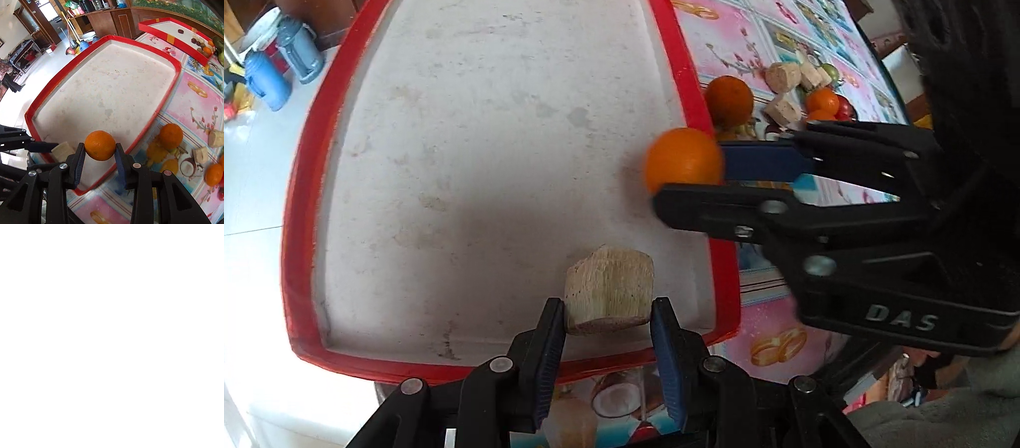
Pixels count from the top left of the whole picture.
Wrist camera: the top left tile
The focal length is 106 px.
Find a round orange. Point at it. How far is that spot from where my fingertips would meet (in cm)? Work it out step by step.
Where the fingertips would meet: at (100, 147), depth ≈ 12.9 cm
Round orange: at (100, 145), depth ≈ 10.5 cm
Forward = object depth − fingertip depth = 10.5 − 12.9 = -2.4 cm
Right of the fingertips ≈ 0.0 cm
Down from the fingertips ≈ -0.9 cm
Total distance = √(forward² + right² + down²) = √((-2.4)² + 0.0² + (-0.9)²) = 2.6 cm
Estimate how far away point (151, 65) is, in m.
0.188
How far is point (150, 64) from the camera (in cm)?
18.9
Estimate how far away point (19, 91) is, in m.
2.074
